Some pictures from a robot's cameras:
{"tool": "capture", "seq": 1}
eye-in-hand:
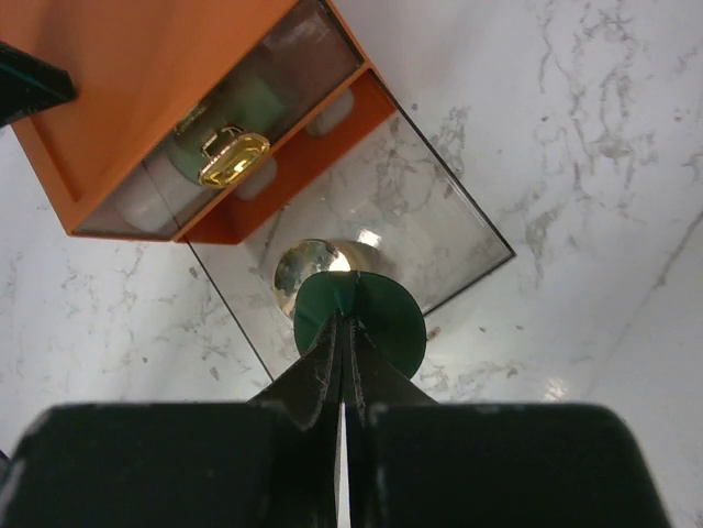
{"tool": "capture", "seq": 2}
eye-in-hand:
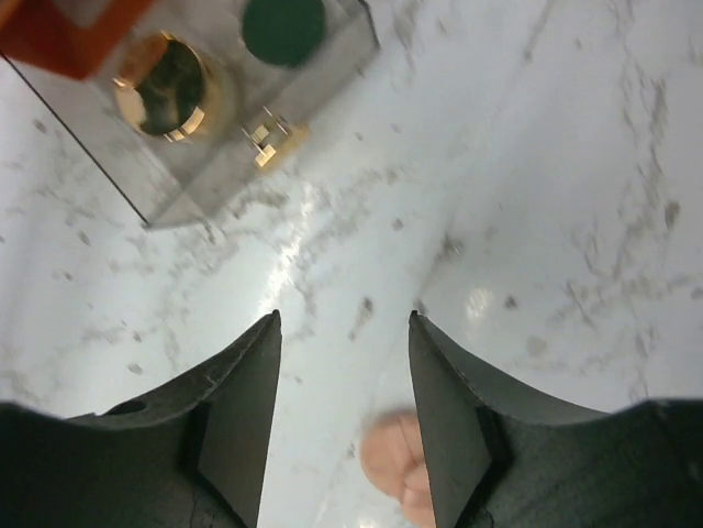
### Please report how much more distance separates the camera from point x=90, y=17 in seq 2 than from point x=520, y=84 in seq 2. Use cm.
Roughly 3.7 centimetres

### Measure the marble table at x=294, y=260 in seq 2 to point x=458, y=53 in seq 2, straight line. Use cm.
Roughly 16.1 centimetres

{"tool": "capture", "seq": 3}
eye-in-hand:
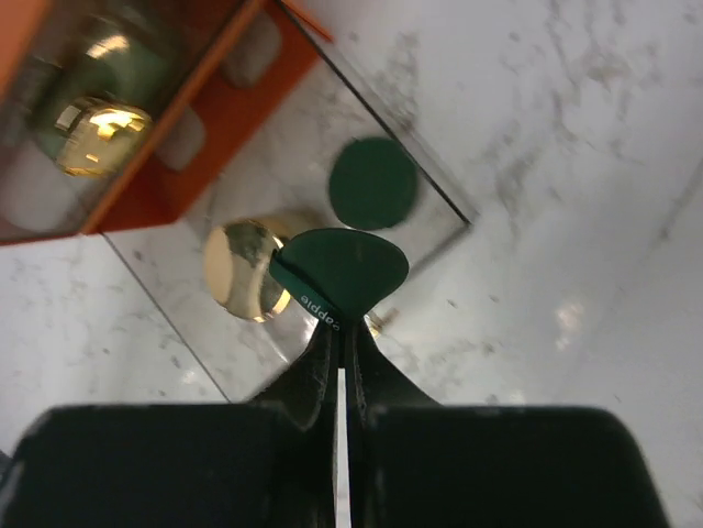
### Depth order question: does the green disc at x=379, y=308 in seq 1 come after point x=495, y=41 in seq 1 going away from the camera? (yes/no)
No

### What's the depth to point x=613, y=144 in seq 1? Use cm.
Roughly 25.7 centimetres

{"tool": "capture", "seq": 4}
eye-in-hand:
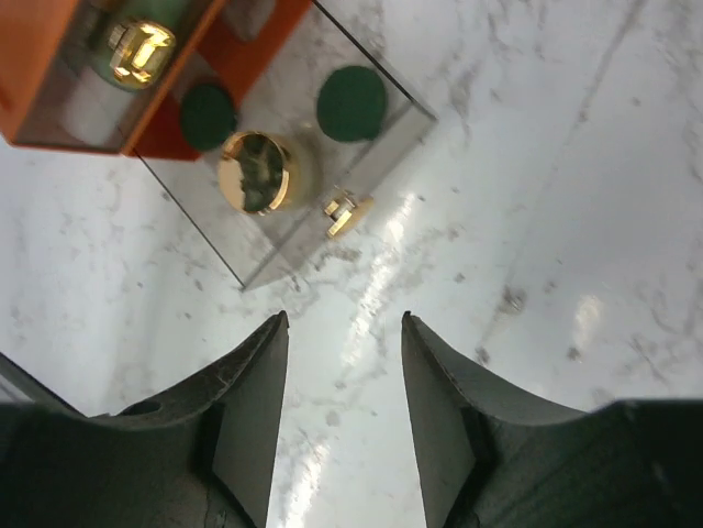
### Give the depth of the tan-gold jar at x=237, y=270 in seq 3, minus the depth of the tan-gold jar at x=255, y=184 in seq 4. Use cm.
-5.7 centimetres

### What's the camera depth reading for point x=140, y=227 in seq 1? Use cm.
Roughly 24.0 centimetres

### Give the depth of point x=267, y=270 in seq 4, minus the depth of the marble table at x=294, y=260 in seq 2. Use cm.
6.2 centimetres

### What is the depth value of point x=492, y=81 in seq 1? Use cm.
Roughly 28.1 centimetres

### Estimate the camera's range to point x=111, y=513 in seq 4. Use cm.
Roughly 4.6 centimetres

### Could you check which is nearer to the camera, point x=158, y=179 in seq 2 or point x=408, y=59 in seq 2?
Point x=408, y=59 in seq 2

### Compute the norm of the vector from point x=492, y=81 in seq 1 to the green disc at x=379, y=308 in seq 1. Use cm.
Roughly 20.7 centimetres

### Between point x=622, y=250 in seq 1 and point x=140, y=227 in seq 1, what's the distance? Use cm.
Roughly 28.2 centimetres

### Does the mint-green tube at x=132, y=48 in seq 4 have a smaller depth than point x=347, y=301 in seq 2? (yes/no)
Yes

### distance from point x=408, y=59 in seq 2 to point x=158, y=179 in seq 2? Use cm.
Roughly 18.4 centimetres

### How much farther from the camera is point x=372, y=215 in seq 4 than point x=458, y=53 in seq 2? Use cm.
6.0 centimetres

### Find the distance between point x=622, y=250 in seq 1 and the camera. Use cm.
Roughly 25.6 centimetres

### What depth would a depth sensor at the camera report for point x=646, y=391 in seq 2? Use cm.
Roughly 25.7 centimetres

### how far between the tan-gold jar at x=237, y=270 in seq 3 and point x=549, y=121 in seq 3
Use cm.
Roughly 17.5 centimetres

